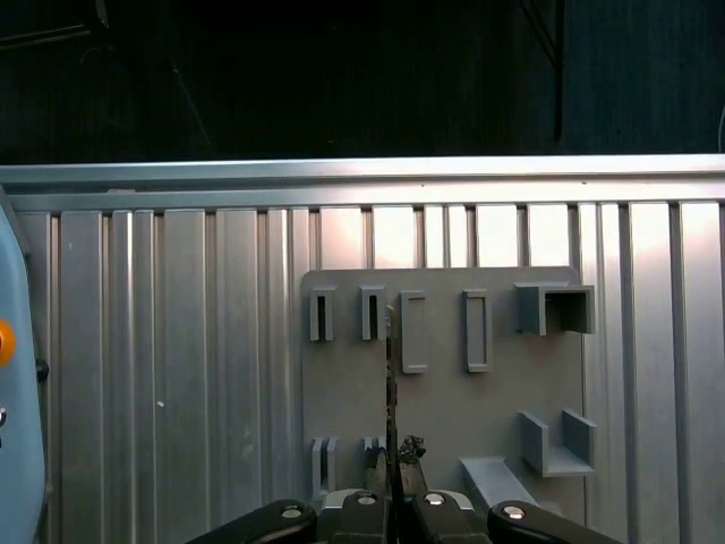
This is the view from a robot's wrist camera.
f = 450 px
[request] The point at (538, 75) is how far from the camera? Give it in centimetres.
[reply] Around 115.5 centimetres
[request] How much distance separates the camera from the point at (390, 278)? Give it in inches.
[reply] Around 13.1 inches
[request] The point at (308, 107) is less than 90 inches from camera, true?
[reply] Yes
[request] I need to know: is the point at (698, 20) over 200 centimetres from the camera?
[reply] No
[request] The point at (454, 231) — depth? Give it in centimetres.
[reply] Around 34.0 centimetres
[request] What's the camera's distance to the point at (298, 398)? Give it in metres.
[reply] Around 0.335 metres
